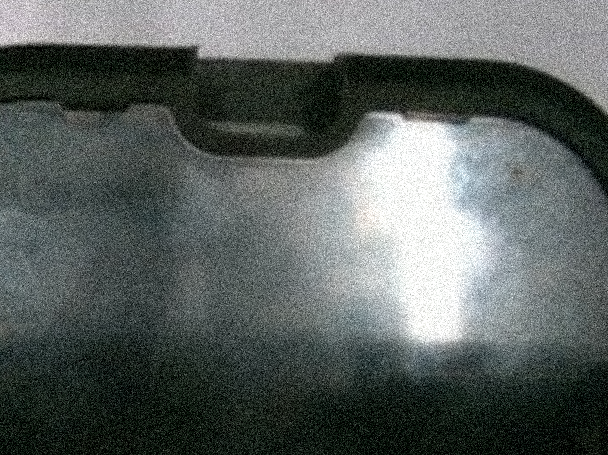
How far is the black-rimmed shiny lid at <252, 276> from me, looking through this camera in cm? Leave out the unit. 7.2
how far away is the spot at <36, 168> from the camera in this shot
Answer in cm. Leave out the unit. 6.7
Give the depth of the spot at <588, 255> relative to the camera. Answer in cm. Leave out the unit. 7.9
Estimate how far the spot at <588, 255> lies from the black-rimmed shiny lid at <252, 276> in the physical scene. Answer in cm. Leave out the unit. 3.2
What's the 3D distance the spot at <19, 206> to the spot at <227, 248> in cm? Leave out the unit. 2.0
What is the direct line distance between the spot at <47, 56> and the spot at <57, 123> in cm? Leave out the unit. 0.6
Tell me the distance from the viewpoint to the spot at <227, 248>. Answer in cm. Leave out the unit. 7.1
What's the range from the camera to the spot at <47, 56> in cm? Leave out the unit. 6.7
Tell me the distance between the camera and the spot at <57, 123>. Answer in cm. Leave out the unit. 6.7
